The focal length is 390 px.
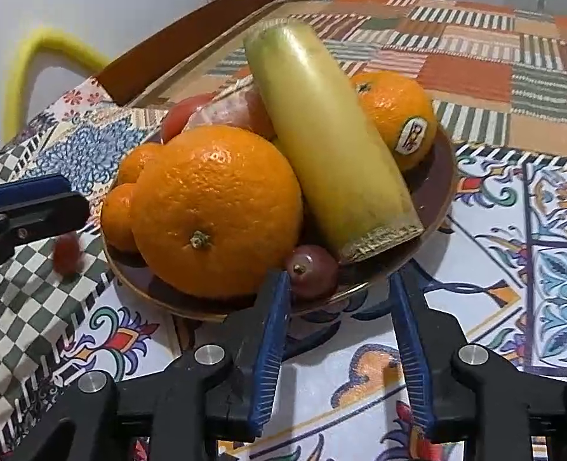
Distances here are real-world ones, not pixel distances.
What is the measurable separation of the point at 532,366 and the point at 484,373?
0.08 meters

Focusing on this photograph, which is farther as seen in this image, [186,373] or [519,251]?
[519,251]

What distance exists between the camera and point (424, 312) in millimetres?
92

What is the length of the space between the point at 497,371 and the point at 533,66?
80.5 centimetres

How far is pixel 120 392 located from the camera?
0.247 ft

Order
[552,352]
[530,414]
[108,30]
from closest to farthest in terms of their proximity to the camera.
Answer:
[530,414] → [552,352] → [108,30]

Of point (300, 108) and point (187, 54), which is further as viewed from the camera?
point (187, 54)

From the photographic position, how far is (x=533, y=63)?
2.078ft

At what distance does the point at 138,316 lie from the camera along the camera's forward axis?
182mm

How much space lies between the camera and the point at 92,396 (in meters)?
0.07

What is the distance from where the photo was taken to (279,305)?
0.10 metres

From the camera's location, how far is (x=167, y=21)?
1551mm

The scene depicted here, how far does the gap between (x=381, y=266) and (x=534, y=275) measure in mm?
77

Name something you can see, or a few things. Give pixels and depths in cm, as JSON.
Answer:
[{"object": "dark plate", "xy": [437, 197], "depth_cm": 16.5}, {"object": "yellow tube", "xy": [42, 41], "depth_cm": 104.1}, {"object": "small dark red fruit", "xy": [67, 253], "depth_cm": 21.6}, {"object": "labelled orange", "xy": [399, 121], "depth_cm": 16.5}, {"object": "long green-yellow fruit", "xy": [329, 140], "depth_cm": 13.8}]

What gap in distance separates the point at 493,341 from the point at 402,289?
68 millimetres

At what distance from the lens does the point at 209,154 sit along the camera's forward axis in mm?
127

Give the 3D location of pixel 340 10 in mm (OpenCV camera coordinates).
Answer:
(152, -642, 1014)

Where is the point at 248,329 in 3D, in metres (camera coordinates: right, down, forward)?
(-0.009, 0.024, 0.092)
